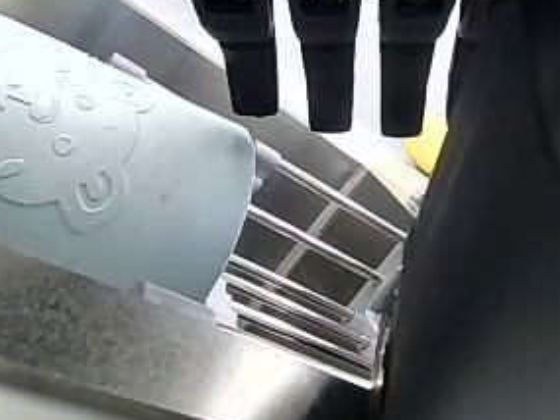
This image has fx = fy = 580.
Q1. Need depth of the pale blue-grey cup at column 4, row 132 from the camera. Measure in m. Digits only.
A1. 0.134

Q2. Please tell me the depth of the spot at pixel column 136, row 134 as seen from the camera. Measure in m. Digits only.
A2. 0.153

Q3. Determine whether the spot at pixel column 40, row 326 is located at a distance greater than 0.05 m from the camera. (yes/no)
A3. Yes

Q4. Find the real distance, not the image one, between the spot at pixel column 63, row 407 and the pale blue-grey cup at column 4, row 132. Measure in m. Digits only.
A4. 0.072

